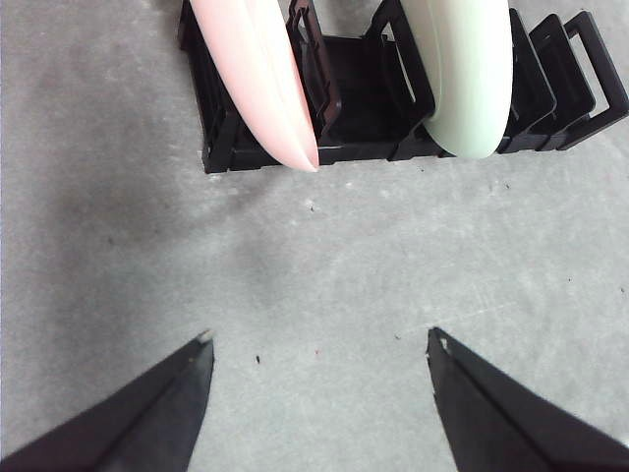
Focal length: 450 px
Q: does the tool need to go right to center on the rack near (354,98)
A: Yes.
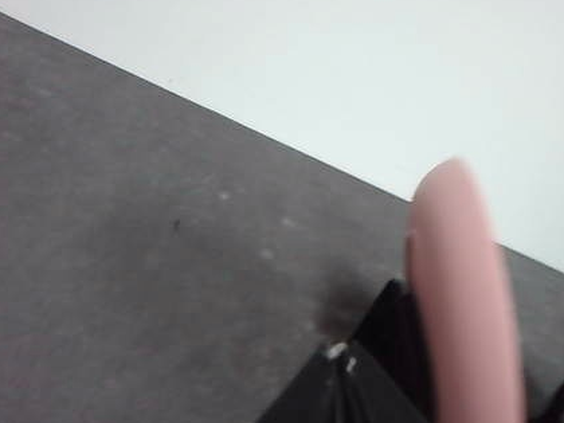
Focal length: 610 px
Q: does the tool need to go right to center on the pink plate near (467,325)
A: Yes.
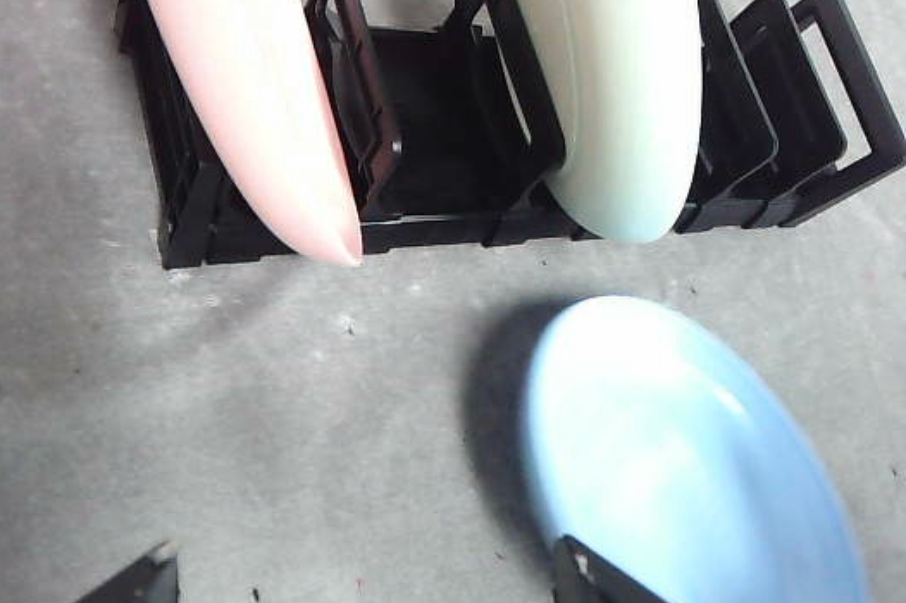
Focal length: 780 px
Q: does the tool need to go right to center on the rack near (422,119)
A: Yes.
